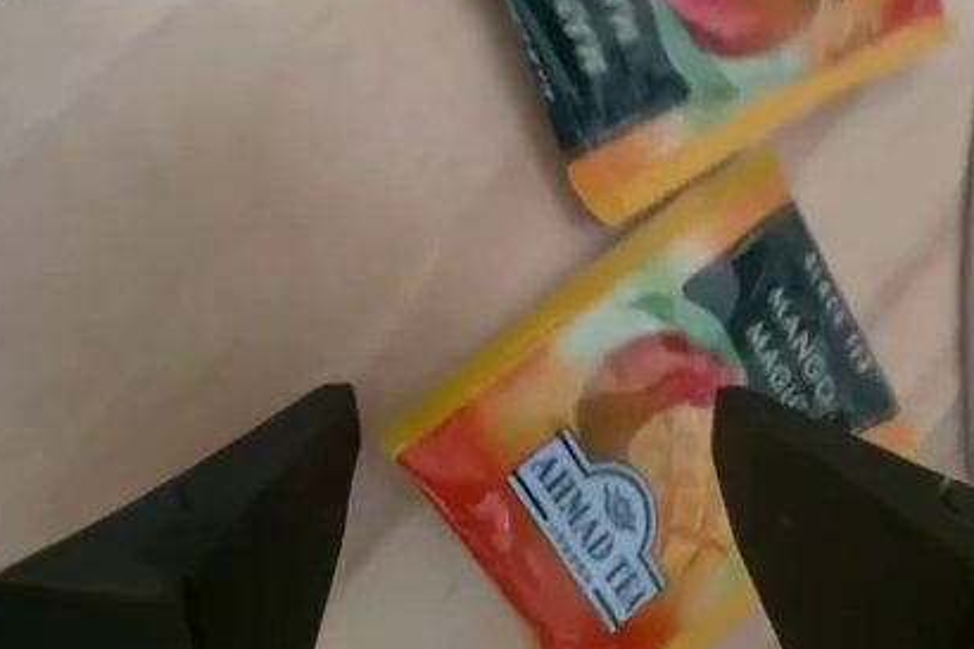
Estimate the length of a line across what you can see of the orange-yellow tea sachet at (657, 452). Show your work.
True span ≈ 6.6 cm
Opposite edges: (496, 582), (844, 302)
Span in pixels = √((844 - 496)² + (582 - 302)²) = 447 px
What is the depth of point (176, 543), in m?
0.06
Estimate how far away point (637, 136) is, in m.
0.10
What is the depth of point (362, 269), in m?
0.10
